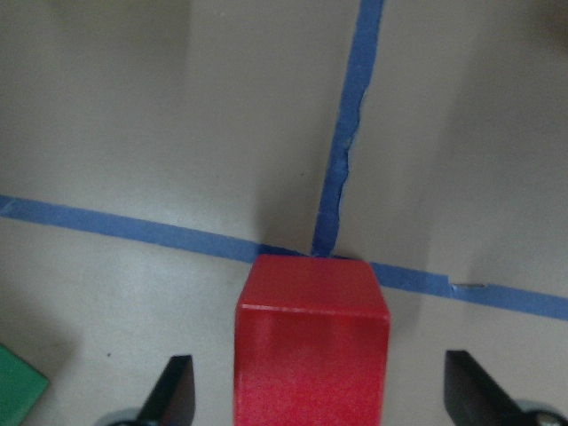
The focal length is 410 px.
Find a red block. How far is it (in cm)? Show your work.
Location: (312, 326)
Edges: (235, 340), (387, 340)
Apparent span = 387 - 235 = 152 px
Physical span ~ 4.8 cm
Distance = focal length * physical span / apparent span = 410 * 4.8 / 152 = 12.9 cm
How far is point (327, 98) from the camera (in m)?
0.161
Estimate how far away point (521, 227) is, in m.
0.167
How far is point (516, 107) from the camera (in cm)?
15.7
